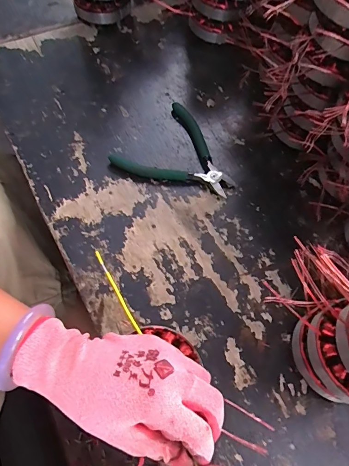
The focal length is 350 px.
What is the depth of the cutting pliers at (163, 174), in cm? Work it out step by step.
Edges: (172, 109), (234, 186)
Actual size across the view ≈ 12.9 cm
Size in pixels = √((234 − 172)² + (186 − 109)²) = 99 px
Distance = focal length × actual size ÷ size in pixels = 350 × 12.9 ÷ 99 = 45.6 cm
